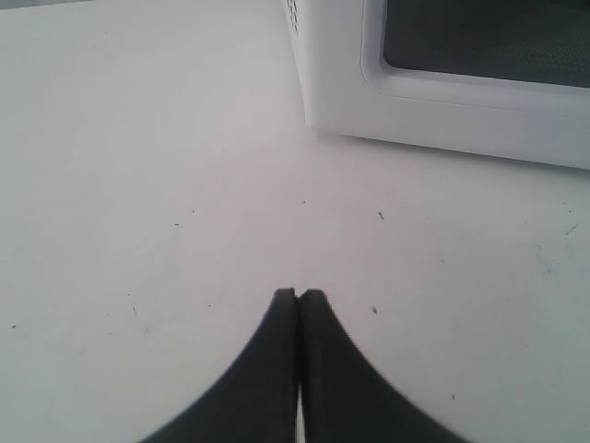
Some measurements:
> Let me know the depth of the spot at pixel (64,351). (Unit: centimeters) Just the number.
21.6
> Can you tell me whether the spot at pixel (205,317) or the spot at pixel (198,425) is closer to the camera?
spot at pixel (198,425)
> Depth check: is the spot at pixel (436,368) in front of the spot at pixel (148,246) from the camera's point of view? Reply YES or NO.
YES
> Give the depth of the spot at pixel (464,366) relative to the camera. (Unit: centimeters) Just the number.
20.3
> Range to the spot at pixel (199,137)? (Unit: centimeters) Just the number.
34.6
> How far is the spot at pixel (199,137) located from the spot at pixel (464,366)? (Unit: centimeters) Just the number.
23.9
